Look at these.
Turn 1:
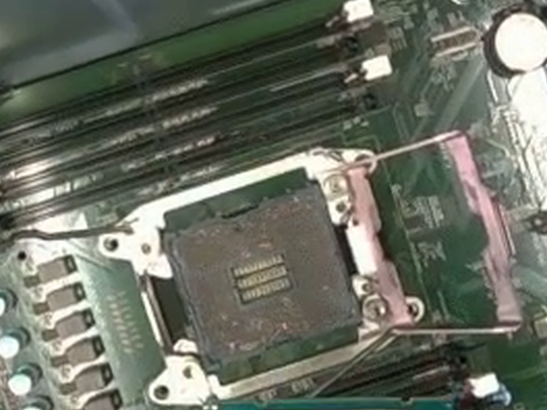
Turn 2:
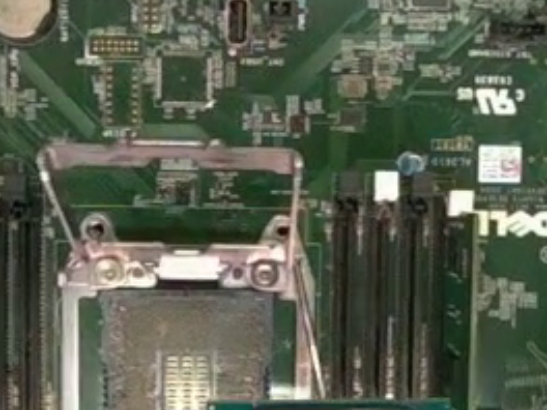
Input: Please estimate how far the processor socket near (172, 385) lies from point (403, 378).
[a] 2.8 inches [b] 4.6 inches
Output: [a]
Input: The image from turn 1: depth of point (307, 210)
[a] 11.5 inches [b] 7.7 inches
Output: [a]
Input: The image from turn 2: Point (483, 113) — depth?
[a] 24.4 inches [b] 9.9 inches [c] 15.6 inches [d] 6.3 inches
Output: [b]
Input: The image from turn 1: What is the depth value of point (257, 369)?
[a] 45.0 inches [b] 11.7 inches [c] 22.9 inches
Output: [b]
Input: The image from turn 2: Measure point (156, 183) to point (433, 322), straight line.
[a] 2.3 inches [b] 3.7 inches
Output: [b]
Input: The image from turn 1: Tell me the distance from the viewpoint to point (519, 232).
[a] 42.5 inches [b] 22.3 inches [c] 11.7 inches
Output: [c]
